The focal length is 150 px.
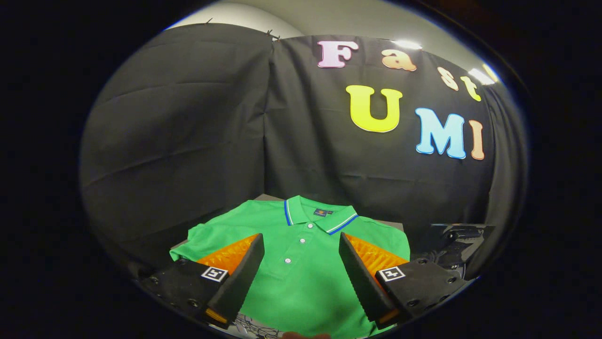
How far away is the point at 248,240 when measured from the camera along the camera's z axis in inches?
4.89

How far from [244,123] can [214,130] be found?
0.171m

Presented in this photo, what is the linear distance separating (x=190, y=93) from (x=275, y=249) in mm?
757

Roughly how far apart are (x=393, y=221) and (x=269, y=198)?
30.91 inches

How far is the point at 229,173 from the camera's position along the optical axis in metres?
0.725

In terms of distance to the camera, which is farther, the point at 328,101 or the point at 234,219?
the point at 328,101

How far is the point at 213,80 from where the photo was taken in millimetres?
503

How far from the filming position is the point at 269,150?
2.839 ft

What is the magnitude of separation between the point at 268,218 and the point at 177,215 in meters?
0.566

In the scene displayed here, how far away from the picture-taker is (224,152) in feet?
2.228

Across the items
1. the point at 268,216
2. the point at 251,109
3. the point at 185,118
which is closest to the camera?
the point at 268,216

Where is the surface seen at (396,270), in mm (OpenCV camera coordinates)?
(54, 64, 61)

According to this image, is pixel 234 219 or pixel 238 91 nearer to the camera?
pixel 234 219

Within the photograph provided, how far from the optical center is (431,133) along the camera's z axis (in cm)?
61.3

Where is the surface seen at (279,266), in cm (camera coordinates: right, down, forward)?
(-3.9, 16.3, 20.0)

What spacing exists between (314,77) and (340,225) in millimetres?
894

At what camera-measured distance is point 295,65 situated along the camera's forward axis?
71.6cm

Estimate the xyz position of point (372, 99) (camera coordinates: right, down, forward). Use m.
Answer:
(0.385, -0.499, 0.706)

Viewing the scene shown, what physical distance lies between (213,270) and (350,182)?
84.9 centimetres

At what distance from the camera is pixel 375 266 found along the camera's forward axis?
0.254 feet

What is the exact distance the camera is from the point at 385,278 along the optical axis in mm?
56

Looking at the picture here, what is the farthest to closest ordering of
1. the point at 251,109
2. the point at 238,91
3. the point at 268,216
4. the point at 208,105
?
the point at 251,109, the point at 238,91, the point at 208,105, the point at 268,216

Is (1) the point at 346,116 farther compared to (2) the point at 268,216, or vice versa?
(1) the point at 346,116
